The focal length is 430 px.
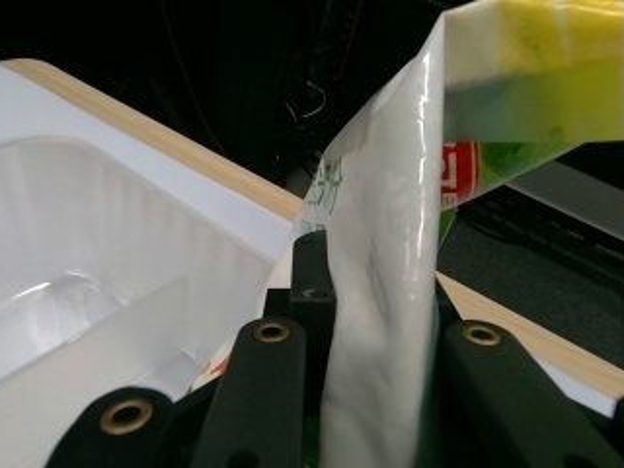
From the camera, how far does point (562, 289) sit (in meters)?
1.539

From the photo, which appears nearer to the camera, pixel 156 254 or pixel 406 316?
pixel 406 316

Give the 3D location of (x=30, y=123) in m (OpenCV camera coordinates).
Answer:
(-0.248, -0.097, 0.368)

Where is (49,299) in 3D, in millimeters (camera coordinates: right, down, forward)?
(-152, 38, 243)

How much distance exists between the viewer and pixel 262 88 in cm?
126.2

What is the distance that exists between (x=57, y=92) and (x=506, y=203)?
5.671 feet

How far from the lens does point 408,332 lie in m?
0.068

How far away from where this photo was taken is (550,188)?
4.701 feet

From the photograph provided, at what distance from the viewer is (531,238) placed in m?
1.720

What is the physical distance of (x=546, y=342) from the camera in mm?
335

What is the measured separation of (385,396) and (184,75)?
135.4cm

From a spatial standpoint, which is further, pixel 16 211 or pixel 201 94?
pixel 201 94

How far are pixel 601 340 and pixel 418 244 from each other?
1.644m

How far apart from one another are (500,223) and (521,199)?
0.129m

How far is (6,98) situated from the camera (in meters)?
0.391

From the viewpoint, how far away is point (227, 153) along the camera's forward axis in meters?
1.423

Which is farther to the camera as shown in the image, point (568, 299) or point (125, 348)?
point (568, 299)

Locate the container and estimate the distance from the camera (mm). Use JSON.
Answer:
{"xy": [22, 283], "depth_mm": 237}

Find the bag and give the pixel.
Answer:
[385, 242]
